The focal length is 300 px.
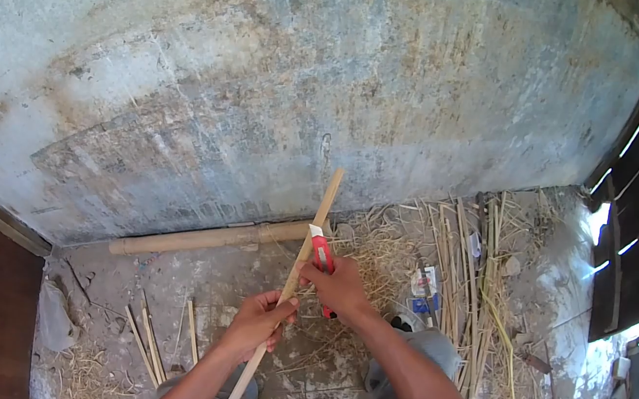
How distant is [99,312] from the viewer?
2.766 ft

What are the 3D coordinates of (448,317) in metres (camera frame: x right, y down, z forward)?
(0.437, 0.361, 0.861)

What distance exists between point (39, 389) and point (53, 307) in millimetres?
400

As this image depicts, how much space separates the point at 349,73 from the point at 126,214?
845 millimetres

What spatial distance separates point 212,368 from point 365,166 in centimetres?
69.7

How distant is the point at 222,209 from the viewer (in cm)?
96.7

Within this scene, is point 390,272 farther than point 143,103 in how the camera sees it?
Yes

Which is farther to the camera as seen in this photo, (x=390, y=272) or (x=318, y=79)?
(x=390, y=272)

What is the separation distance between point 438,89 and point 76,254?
1.453 m

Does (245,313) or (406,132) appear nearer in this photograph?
(245,313)

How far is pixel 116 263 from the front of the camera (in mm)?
943

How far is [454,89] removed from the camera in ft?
2.218

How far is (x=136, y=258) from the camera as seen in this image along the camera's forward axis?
964mm

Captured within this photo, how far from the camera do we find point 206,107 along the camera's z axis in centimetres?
62.0

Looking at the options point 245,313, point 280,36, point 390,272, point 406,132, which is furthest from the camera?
point 390,272

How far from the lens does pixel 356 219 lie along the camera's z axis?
1055 mm

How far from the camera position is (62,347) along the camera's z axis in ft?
2.355

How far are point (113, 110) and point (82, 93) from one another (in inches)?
3.57

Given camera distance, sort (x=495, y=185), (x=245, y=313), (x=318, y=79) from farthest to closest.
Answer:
(x=495, y=185) → (x=318, y=79) → (x=245, y=313)

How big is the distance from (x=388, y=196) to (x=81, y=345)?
127.2 cm

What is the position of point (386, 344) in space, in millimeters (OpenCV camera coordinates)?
(102, 196, 377)

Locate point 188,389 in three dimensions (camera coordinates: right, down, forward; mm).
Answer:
(-168, 262, 322)

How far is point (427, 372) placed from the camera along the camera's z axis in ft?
1.137
